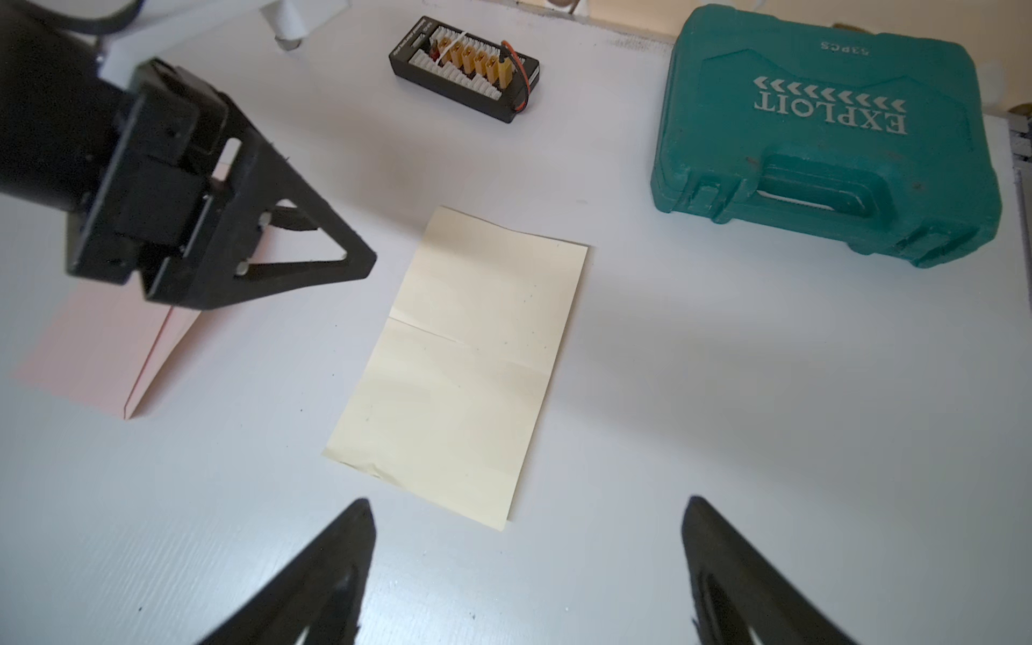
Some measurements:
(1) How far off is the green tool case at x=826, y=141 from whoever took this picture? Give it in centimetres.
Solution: Roughly 27.5 centimetres
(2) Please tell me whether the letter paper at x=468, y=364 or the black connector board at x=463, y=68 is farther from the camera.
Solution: The black connector board
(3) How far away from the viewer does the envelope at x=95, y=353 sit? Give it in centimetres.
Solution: Roughly 29.4 centimetres
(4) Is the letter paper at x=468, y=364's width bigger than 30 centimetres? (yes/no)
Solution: No
